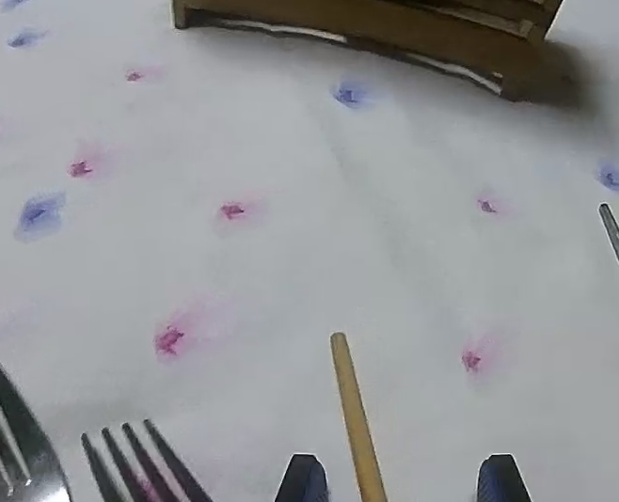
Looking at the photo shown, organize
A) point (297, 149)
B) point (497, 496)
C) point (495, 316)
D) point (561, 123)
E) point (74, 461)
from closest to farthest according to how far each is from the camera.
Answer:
point (497, 496) → point (74, 461) → point (495, 316) → point (297, 149) → point (561, 123)

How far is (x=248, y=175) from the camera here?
17.3 cm

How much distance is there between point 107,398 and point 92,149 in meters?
0.083

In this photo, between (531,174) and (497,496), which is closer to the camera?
(497,496)

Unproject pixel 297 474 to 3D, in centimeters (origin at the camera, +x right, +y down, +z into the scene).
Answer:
(-0.3, 4.4, 10.9)

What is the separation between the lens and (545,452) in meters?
0.129

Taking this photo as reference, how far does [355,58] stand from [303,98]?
32mm

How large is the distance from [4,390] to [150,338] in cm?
4.0

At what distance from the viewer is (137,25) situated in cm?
21.6

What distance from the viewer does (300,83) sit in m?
0.201

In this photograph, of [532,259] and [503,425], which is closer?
[503,425]

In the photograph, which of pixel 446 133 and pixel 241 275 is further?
pixel 446 133

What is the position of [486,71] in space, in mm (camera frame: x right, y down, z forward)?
(66, -71, 210)

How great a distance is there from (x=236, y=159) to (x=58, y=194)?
5.6 centimetres

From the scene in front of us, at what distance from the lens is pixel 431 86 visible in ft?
0.681

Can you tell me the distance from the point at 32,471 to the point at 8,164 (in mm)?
100

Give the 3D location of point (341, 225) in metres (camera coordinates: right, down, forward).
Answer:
(0.009, -0.007, 0.165)

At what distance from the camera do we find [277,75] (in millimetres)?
202

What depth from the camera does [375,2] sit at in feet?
0.648

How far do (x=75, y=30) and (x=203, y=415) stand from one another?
171 mm

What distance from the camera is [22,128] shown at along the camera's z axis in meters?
0.179

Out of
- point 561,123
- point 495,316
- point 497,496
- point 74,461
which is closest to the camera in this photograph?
point 497,496

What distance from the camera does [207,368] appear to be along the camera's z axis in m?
0.136
